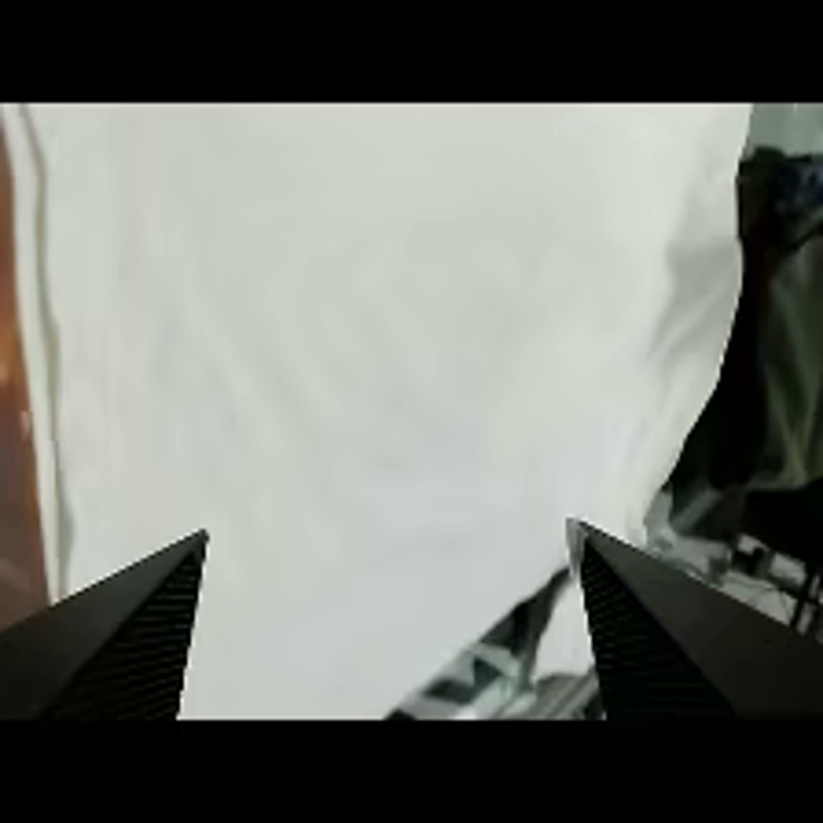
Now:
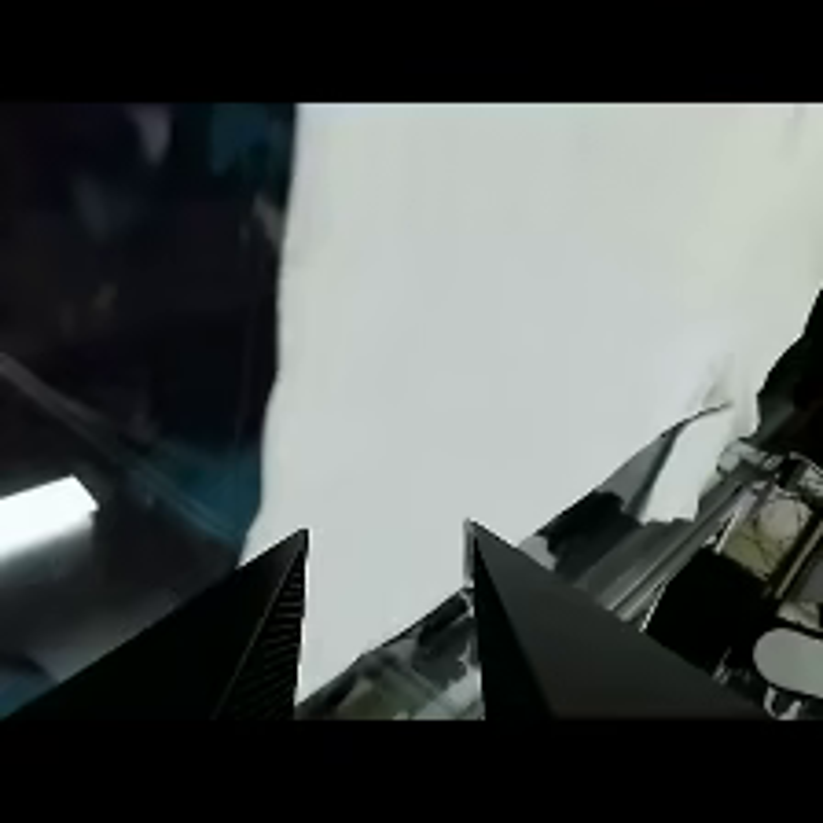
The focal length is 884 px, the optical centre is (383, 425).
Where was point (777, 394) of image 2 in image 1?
[689, 498]
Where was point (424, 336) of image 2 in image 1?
[289, 472]
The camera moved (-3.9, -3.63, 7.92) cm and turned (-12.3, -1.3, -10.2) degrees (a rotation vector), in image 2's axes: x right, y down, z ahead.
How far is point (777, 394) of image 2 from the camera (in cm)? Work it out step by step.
Match in image 1: (689, 498)
Lens distortion: small
With the camera's turn undone = (689, 498) rotated by (12.3, 1.3, 10.2) degrees = (710, 364)
Shift in x = 710 - 777 = -67 px
Pixels from centre = 710 - 383 = 327 px
Depth = (focal length · move right - pixels from centre · move ahead) / shift = (884 · (-3.9) - 327 · 7.92) / (-67) = (-3447.6 - 2589.84) / (-67) = -6037.44 / (-67) = 90.1 cm
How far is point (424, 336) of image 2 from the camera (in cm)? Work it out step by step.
Match in image 1: (289, 472)
Lens distortion: small
With the camera's turn undone = (289, 472) rotated by (12.3, 1.3, 10.2) degrees = (318, 266)
Shift in x = 318 - 424 = -106 px
Pixels from centre = 318 - 383 = -65 px
Depth = (focal length · move right - pixels from centre · move ahead) / shift = (884 · (-3.9) - (-65) · 7.92) / (-106) = (-3447.6 - (-514.8)) / (-106) = -2932.8 / (-106) = 27.7 cm
